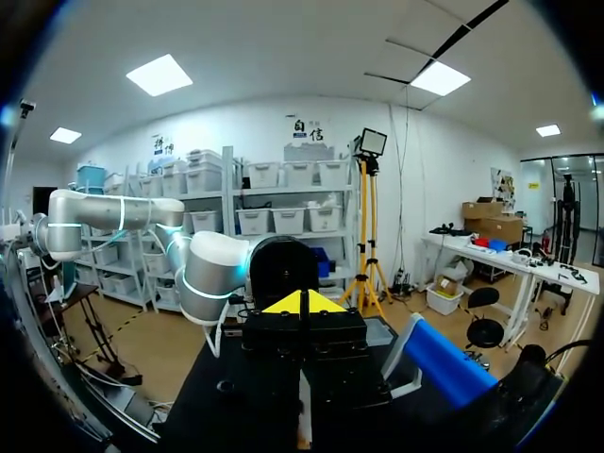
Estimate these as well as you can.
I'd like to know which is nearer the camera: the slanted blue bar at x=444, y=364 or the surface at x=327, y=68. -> The slanted blue bar at x=444, y=364
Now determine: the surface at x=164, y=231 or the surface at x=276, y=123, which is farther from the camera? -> The surface at x=276, y=123
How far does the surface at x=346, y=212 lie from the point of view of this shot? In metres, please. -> 2.20 metres
